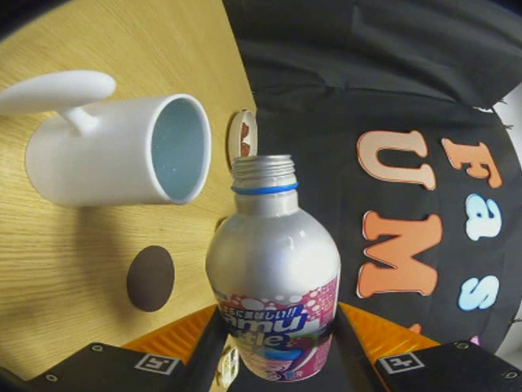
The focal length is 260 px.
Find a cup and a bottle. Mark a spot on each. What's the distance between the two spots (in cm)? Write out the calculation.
Cup: pixel (121, 152), depth ≈ 10.0 cm
Bottle: pixel (272, 270), depth ≈ 10.1 cm
Difference across the image ≈ 9.1 cm
Depth difference = 10.1 − 10.0 = 0.1 cm
Total distance = √(difference across the image² + depth difference²) = √(9.1² + 0.1²) = 9.1 cm
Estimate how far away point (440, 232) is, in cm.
77.7
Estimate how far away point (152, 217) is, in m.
0.275
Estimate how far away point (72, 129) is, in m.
0.093
